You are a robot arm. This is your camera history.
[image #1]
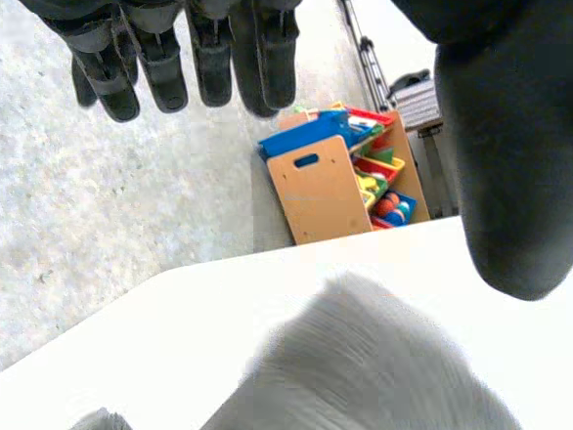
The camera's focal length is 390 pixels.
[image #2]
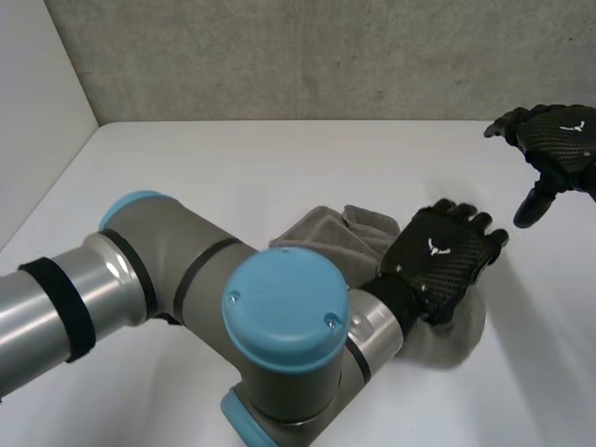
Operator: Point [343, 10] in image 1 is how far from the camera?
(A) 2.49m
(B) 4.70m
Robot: (A)
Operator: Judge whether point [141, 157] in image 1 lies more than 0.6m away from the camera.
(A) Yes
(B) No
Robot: (A)
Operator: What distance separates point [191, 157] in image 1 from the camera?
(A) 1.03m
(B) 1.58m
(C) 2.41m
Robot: (A)
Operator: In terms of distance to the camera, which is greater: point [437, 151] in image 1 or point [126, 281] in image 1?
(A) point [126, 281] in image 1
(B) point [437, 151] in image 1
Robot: (B)
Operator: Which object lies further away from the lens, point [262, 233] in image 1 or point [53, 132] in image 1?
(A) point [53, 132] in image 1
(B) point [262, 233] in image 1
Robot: (B)
